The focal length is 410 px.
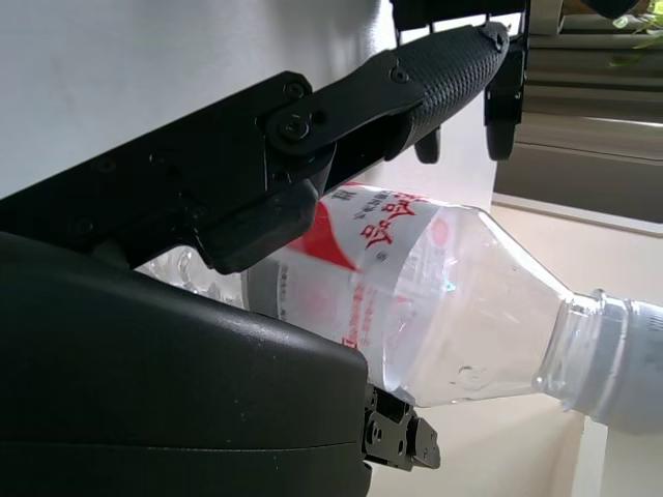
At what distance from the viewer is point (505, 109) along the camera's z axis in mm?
258

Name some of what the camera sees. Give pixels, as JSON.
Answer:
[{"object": "bottle", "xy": [435, 300]}]
